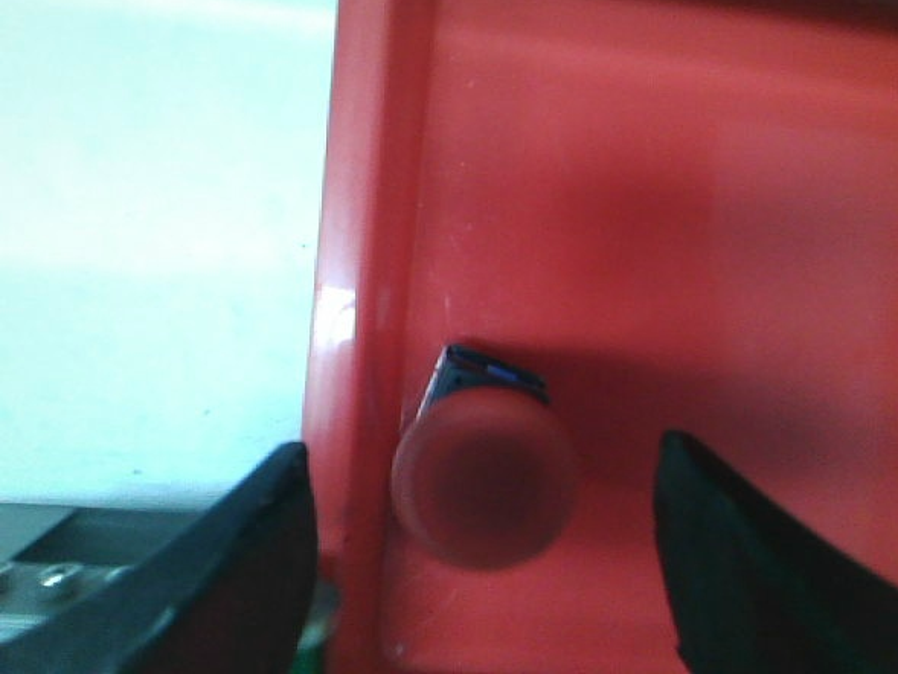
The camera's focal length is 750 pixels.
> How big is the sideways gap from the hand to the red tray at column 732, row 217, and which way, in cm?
Right: 7.0 cm
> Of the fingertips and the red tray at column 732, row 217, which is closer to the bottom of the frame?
The fingertips
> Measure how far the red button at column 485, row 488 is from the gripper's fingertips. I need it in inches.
1.1 in
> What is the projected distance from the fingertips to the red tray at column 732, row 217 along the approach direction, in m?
0.119 m
